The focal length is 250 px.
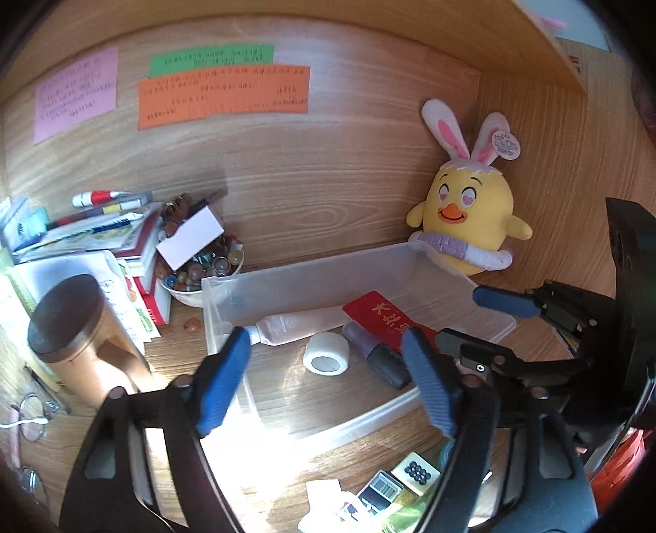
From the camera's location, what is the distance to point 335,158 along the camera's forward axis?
1.057 feet

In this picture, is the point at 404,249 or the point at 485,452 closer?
the point at 485,452

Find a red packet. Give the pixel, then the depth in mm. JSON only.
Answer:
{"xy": [385, 317], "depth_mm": 266}

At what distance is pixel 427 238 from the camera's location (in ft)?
1.11

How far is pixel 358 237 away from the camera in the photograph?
412mm

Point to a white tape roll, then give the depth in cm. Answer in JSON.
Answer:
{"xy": [325, 353], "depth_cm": 20.5}

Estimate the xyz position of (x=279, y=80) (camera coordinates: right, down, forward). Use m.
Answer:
(-0.057, -0.218, 0.234)

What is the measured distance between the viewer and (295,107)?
0.26 metres

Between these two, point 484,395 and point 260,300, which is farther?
point 260,300

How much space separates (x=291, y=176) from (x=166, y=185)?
0.16 m

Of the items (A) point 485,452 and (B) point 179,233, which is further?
(B) point 179,233

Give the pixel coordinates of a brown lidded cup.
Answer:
[69, 323]

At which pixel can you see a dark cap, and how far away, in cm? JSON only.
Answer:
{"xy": [375, 352], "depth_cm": 22.5}

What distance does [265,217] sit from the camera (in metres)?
0.33

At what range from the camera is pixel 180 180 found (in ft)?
0.84

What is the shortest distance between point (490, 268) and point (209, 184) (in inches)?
14.98

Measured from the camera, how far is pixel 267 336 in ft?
0.78

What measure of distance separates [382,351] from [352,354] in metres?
0.04

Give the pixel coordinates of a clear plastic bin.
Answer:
(230,287)

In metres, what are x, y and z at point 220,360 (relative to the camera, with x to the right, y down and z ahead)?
(-0.042, 0.037, 0.087)

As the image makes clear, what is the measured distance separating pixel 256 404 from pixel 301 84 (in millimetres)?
348

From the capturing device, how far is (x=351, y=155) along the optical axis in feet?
1.08

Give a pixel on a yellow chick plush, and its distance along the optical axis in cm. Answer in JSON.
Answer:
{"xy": [471, 221], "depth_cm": 30.2}
